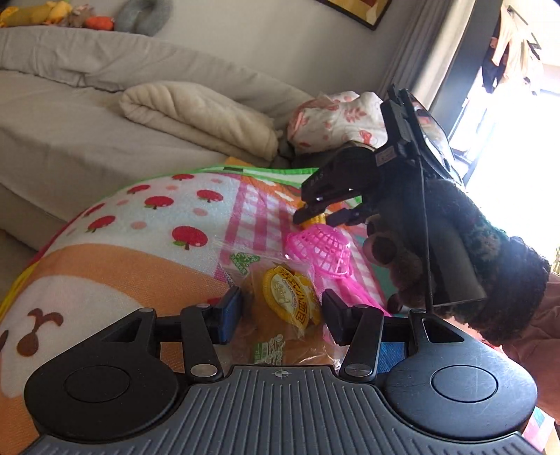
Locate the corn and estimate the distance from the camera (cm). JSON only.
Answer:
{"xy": [317, 221], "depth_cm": 29.6}

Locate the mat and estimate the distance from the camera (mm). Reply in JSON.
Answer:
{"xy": [140, 224], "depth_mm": 201}

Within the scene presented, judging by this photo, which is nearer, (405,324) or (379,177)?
(405,324)

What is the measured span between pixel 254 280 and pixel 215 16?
1326mm

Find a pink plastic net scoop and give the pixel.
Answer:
(324, 254)

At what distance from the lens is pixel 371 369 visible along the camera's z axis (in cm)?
6.1

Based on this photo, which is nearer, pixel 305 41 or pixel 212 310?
pixel 212 310

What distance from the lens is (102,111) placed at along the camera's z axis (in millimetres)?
545

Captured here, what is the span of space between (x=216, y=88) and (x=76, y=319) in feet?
3.294

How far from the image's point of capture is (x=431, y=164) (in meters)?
0.166

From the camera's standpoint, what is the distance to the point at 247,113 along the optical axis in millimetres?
653

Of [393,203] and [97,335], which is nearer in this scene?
[97,335]

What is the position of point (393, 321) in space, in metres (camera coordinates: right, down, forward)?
(0.044, 0.035, 0.091)

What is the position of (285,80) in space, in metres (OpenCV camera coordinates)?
(0.021, -0.718, 1.104)

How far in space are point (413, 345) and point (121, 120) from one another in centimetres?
74.6

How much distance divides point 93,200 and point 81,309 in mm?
442

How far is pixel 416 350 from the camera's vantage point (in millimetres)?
65

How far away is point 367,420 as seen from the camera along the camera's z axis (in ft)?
0.139

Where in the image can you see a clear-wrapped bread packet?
(287, 308)

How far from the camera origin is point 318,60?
107.0 centimetres

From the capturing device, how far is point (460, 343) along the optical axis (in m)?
0.062
